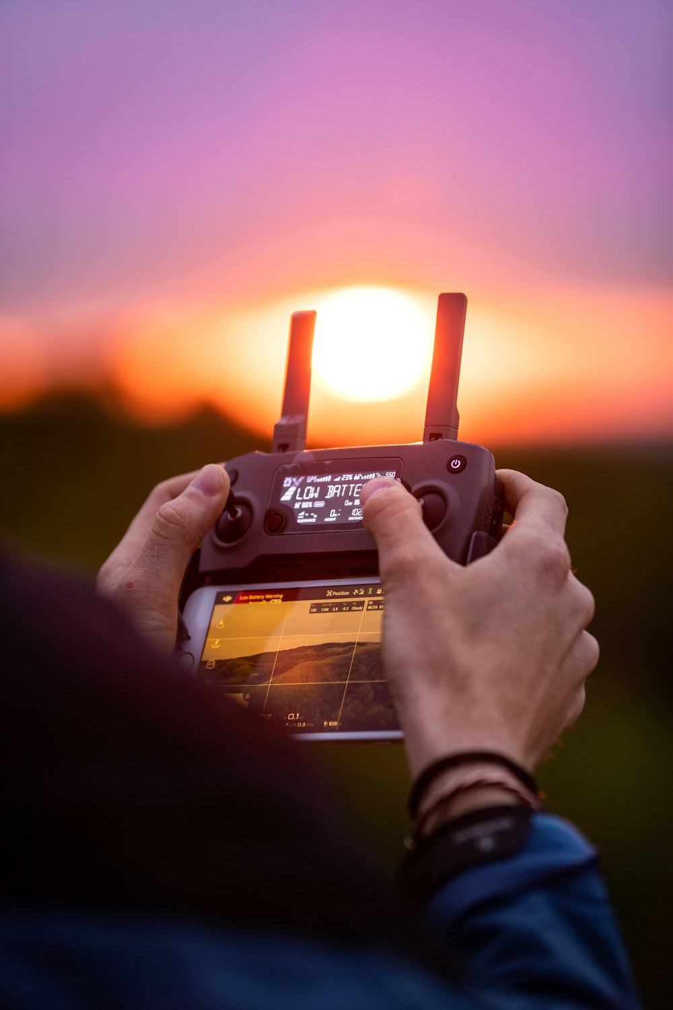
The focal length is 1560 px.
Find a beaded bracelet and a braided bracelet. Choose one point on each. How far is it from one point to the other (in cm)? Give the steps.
Beaded bracelet: at (457, 763), depth ≈ 68.9 cm
Braided bracelet: at (464, 788), depth ≈ 68.1 cm
Offset in the image plane ≈ 1.0 cm
Depth offset = 68.9 − 68.1 = 0.8 cm
Straight-line distance = √(offset in the image plane² + depth offset²) = √(1.0² + 0.8²) = 1.3 cm
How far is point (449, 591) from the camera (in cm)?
77.0
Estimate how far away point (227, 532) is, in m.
1.001
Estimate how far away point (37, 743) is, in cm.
50.8
